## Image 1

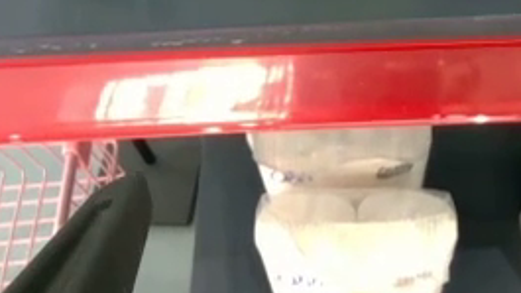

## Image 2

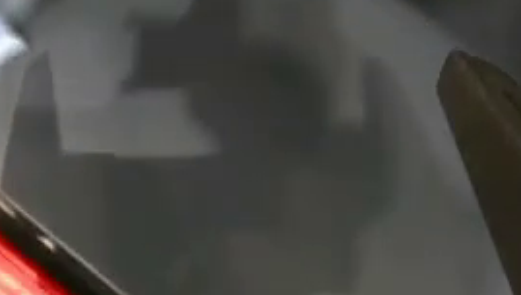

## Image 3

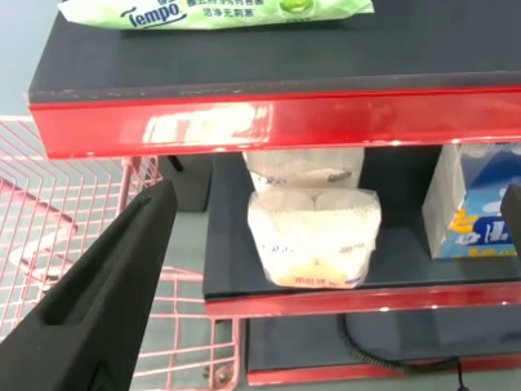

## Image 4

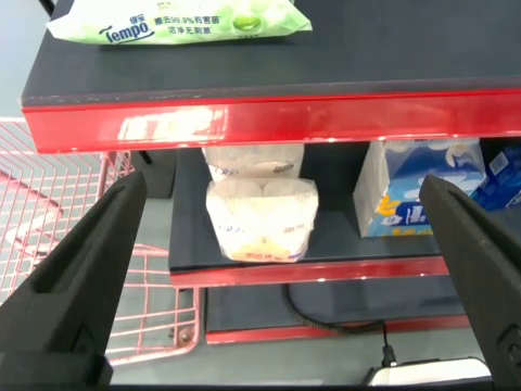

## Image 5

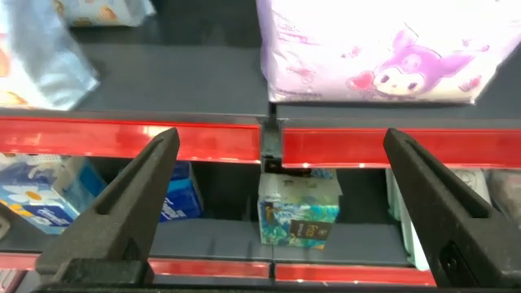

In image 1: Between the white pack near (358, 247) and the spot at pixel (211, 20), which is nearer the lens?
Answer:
I'd say the spot at pixel (211, 20).
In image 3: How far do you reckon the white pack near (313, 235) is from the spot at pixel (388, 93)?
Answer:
It's about 270 millimetres.
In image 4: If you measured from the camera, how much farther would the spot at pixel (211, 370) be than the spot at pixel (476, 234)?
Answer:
932 millimetres.
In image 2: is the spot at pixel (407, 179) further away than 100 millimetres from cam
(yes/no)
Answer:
Yes.
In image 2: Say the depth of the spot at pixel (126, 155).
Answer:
About 193 millimetres.
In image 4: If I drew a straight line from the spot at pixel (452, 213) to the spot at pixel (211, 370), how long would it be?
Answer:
I'd say 1072 millimetres.
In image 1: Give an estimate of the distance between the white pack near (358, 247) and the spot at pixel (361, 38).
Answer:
About 261 millimetres, straight-line.
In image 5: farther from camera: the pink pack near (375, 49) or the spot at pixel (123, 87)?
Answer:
Looks like the spot at pixel (123, 87).
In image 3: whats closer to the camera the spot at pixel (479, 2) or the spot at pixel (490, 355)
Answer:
The spot at pixel (479, 2) sits closer.
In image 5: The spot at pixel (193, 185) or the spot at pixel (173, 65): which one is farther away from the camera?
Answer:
The more distant is the spot at pixel (193, 185).
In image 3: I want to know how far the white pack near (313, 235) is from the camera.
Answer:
About 506 millimetres.
